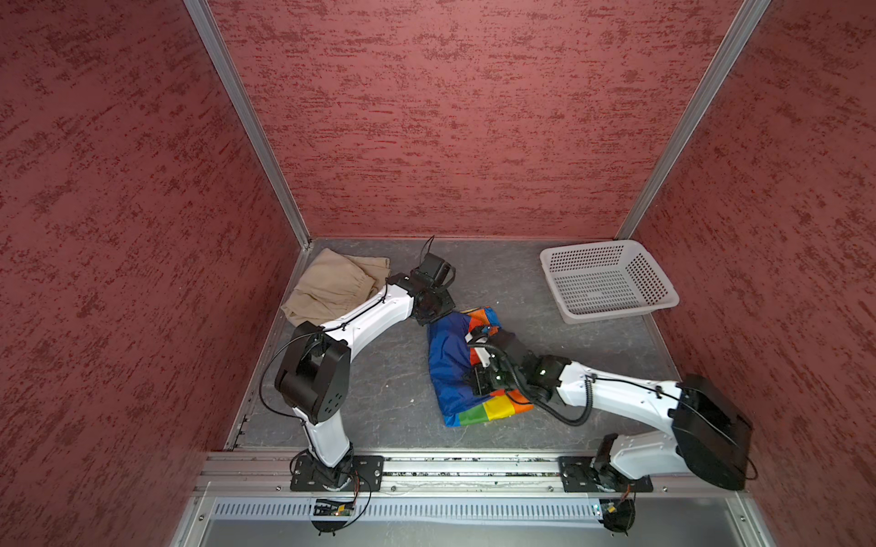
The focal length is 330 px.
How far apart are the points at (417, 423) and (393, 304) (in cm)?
39.9
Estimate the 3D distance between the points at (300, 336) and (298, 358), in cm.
4.6
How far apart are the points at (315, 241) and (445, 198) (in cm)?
52.8
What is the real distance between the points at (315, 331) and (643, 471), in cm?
62.1
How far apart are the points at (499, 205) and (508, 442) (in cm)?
73.4
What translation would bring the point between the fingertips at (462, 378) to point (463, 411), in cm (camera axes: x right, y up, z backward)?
0.2, -7.8, 0.9
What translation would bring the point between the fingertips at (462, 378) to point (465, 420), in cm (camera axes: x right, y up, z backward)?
0.5, -9.7, 1.6
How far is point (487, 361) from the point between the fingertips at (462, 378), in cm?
10.4
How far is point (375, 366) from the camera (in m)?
0.923
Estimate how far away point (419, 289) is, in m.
0.644
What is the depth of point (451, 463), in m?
0.783
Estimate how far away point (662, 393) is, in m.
0.469
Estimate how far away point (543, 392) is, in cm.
59.5
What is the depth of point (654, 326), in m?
1.077
